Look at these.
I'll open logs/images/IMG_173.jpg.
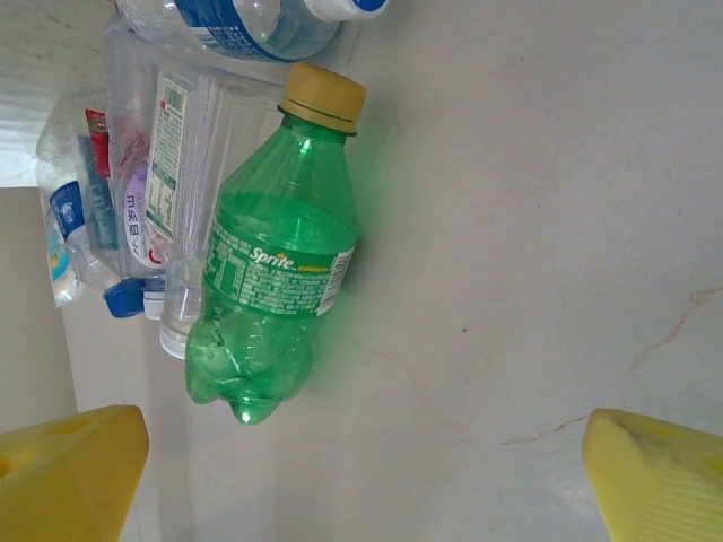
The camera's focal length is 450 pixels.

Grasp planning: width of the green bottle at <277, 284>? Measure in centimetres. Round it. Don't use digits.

six centimetres

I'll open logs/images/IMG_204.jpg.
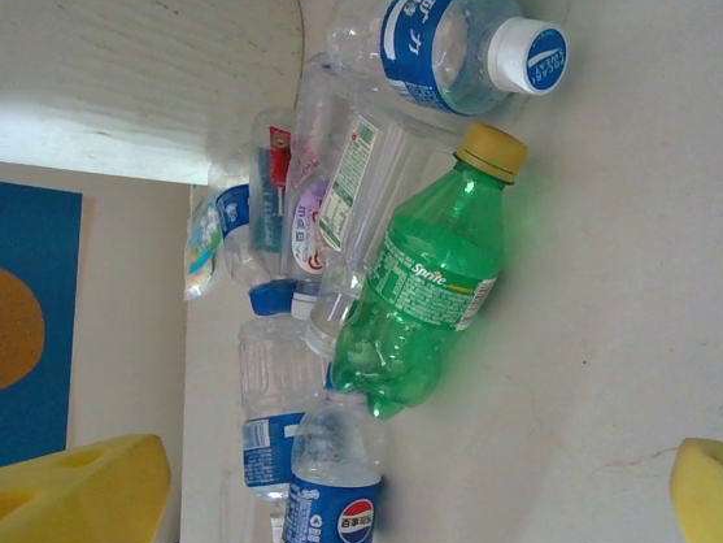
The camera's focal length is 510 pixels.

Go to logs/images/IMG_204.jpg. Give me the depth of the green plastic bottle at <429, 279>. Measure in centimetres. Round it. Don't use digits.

twenty-three centimetres

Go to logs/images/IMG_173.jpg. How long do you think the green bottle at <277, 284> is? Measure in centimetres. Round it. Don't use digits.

sixteen centimetres

